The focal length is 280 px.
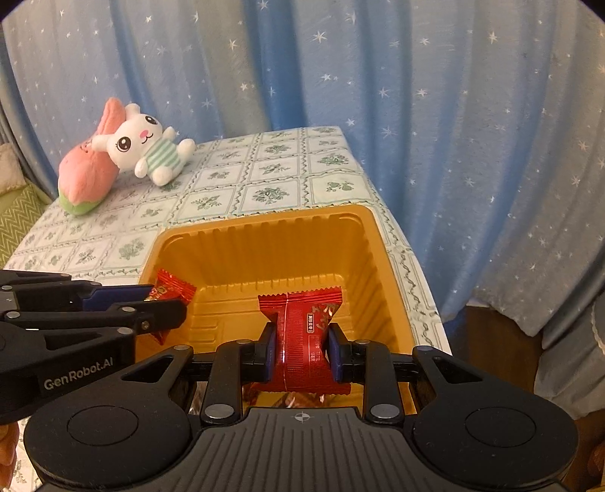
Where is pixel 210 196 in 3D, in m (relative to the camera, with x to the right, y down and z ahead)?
(-0.141, -0.100, 0.413)

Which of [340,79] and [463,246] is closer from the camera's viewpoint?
[340,79]

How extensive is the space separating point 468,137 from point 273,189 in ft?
1.59

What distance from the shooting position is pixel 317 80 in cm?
55.3

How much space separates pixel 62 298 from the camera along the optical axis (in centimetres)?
11.9

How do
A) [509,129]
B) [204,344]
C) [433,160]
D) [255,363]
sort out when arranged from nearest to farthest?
[255,363], [204,344], [509,129], [433,160]

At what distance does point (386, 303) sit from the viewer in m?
0.18

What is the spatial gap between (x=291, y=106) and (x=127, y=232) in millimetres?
476

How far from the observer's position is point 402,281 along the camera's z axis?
268 millimetres

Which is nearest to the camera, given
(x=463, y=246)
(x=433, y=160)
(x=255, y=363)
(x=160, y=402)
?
(x=160, y=402)

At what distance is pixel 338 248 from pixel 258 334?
111mm

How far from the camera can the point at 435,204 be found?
0.72 metres

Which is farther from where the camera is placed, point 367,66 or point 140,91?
point 140,91

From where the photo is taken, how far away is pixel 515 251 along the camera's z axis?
0.80 metres

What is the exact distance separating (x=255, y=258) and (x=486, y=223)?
0.66 meters

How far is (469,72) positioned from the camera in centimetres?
42.8

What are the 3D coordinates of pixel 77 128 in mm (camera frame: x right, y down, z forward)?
(-846, -505, 725)

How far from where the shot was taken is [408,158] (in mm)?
656

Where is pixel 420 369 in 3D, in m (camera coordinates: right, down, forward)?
(0.037, 0.033, 0.078)

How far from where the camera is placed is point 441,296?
917 mm

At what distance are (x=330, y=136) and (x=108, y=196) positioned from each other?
1.597 feet

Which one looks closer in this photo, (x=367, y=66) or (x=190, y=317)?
(x=190, y=317)

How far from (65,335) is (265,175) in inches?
16.01
